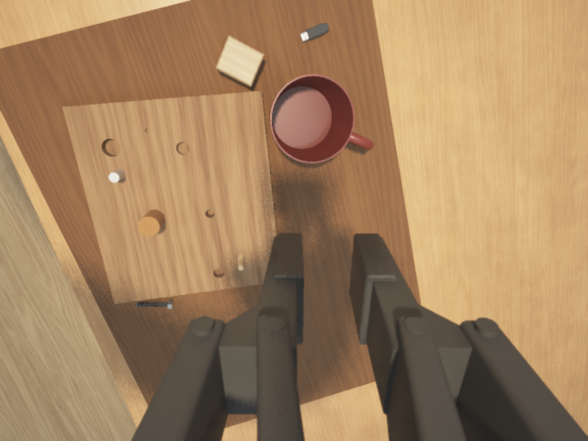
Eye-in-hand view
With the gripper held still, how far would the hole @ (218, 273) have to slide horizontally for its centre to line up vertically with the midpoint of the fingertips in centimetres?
14.6

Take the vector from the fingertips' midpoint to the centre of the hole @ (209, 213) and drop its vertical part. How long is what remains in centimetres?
9.0

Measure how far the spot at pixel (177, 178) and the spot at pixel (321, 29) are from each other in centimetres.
21.0

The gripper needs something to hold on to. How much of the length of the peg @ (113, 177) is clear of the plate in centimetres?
2.0

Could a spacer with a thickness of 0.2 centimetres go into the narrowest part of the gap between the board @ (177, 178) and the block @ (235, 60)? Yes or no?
Yes.

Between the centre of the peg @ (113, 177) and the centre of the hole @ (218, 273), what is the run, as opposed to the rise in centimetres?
14.9

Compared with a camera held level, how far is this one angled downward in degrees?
71

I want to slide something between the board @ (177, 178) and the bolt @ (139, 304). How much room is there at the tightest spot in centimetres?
0.6

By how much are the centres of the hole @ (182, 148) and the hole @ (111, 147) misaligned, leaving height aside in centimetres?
7.0

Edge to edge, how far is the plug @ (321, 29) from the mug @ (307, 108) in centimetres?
4.1

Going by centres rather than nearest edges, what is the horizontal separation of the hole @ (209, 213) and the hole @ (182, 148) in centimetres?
7.4

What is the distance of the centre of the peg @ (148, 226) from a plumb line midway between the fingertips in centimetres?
14.1

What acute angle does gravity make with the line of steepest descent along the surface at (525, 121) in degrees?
90

